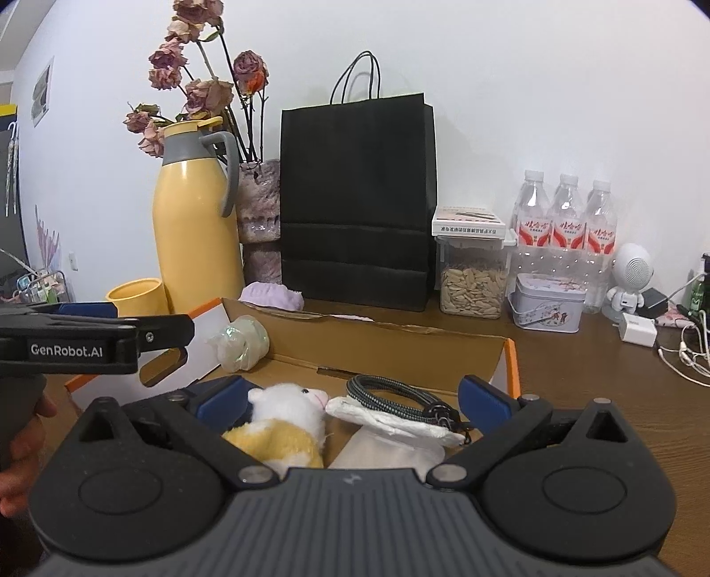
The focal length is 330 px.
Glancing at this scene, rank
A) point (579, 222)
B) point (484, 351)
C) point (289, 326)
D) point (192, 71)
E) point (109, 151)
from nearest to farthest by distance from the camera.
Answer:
point (484, 351) < point (289, 326) < point (579, 222) < point (192, 71) < point (109, 151)

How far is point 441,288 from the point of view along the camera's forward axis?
19.02 inches

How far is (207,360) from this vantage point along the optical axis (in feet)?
1.14

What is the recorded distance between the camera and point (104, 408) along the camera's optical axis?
2.69 inches

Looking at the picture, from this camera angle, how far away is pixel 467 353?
0.29 meters

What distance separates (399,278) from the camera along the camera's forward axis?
49.8 cm

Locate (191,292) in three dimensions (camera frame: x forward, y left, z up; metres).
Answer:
(0.454, 0.243, 0.007)

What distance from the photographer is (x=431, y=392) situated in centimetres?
31.1

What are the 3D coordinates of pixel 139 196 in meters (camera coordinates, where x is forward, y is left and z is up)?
(0.823, 0.654, 0.305)

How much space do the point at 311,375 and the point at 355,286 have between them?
21.4 cm

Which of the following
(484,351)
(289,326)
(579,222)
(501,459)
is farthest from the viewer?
(579,222)

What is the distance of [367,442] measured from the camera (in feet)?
0.65

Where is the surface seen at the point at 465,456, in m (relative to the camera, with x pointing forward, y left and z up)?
(0.061, -0.023, -0.034)

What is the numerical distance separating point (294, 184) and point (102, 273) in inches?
41.74

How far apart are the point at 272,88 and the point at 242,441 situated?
0.66 meters

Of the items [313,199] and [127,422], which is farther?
[313,199]

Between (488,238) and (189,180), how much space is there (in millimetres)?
421

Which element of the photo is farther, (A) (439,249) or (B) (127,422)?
(A) (439,249)

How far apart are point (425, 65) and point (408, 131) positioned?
0.18 m

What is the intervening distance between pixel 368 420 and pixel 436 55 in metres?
0.57

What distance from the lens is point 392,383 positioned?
0.965 ft

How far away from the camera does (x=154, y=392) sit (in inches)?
10.92
